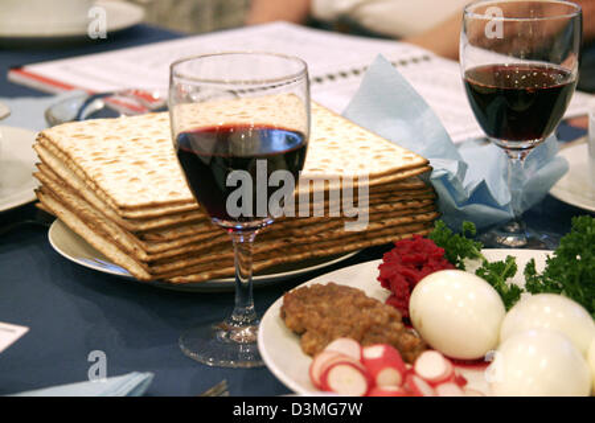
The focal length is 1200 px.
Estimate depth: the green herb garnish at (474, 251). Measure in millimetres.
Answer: 635 millimetres.
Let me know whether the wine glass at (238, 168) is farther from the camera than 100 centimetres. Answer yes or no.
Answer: No.
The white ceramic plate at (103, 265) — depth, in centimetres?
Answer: 65.6 centimetres.
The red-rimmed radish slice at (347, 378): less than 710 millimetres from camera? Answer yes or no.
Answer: Yes.
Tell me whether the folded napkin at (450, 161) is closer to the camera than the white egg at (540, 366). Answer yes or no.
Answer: No.
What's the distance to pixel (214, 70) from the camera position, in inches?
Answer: 23.7 inches.
